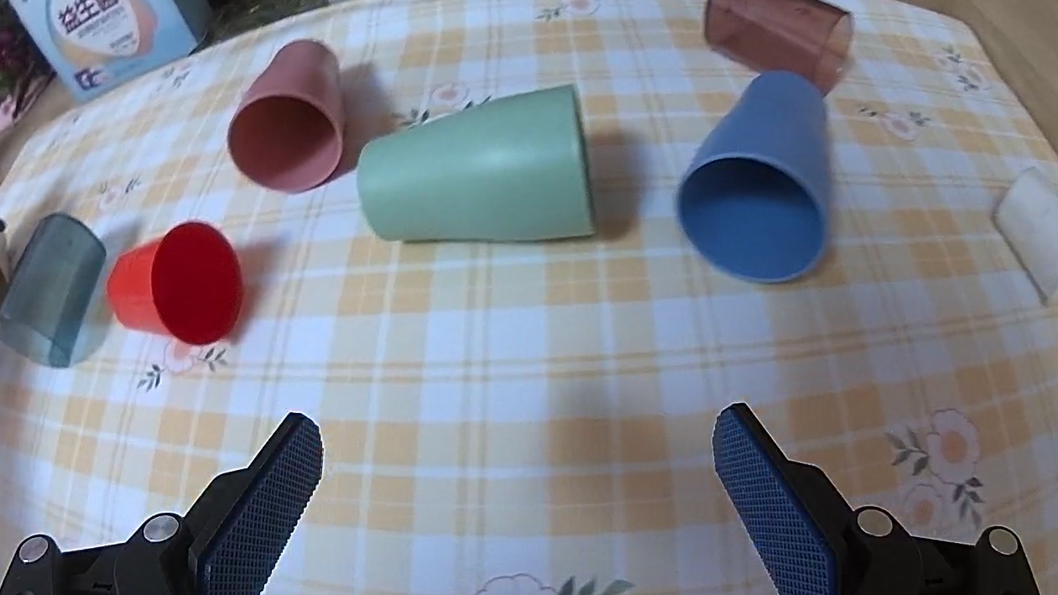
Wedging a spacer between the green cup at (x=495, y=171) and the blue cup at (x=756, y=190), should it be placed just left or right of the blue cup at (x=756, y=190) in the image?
left

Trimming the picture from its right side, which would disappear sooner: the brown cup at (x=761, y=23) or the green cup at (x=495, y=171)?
the brown cup

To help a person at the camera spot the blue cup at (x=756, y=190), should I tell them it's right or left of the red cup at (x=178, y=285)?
right

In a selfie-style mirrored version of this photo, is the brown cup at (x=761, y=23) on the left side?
yes

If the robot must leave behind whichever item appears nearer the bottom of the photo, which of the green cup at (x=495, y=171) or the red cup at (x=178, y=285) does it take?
the green cup

